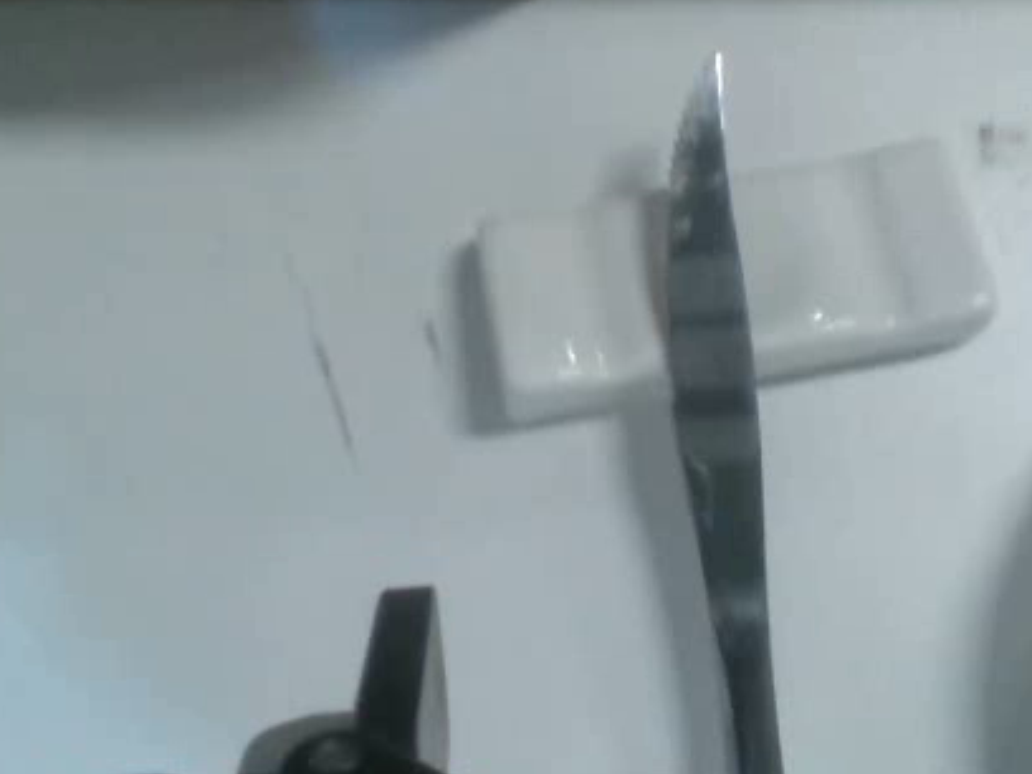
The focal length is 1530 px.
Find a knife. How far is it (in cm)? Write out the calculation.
Position in the image: (706, 304)
Edge pixels: (682, 461), (760, 454)
Size in the image = sqrt((760 - 682)**2 + (461 - 454)**2) = 78 px
Real size ~ 1.5 cm
Depth = focal length * real size / size in the image = 1530 * 1.5 / 78 = 29.4 cm
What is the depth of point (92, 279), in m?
0.319
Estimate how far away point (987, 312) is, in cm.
30.3
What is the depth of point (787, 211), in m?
0.309
